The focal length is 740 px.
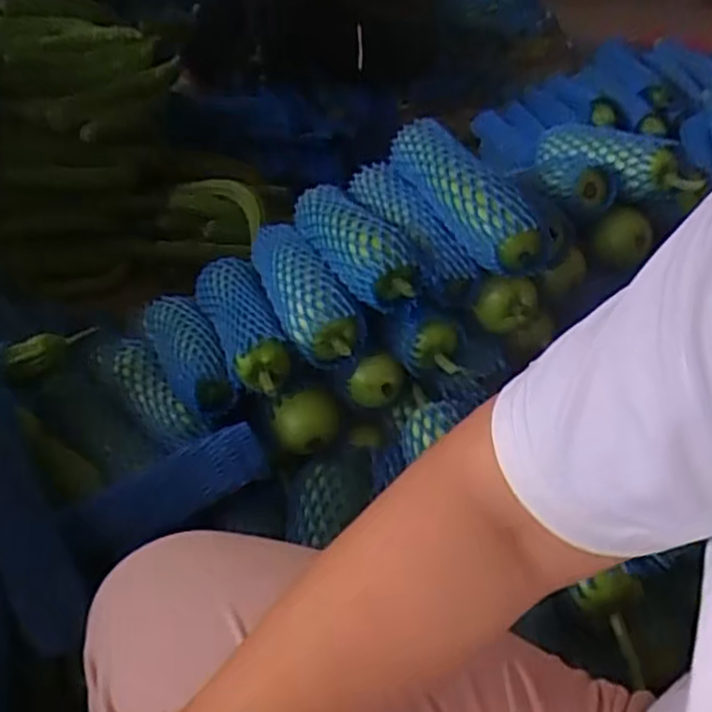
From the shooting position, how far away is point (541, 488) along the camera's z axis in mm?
290

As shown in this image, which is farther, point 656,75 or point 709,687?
point 656,75

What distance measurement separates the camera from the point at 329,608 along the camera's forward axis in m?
0.318

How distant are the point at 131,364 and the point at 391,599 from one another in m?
0.537

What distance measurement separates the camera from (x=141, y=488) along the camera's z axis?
0.668 meters

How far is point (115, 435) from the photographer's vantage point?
2.366 ft

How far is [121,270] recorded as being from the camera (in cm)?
119.5

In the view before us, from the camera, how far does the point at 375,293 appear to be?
65.4cm

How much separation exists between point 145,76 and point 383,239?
2.937 feet

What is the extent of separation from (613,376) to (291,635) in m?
0.170

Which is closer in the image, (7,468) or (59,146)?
(7,468)

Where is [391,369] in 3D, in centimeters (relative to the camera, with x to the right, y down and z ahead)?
(3.3, 1.3, 69.4)

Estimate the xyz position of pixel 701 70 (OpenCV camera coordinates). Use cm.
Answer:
(56.5, -46.6, 121.8)

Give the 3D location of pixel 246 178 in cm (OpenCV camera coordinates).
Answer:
(-19.9, -32.3, 135.6)

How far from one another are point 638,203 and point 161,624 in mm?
592

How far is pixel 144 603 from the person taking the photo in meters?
0.473

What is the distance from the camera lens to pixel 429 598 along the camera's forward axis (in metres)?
0.319

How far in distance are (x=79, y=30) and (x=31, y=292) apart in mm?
444

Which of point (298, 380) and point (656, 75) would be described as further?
point (656, 75)

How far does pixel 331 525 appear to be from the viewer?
661 millimetres

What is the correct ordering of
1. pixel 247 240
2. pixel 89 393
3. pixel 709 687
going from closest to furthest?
1. pixel 709 687
2. pixel 89 393
3. pixel 247 240

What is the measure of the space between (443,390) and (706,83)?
0.791m

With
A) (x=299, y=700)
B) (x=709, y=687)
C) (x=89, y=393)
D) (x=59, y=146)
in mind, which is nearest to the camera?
(x=709, y=687)
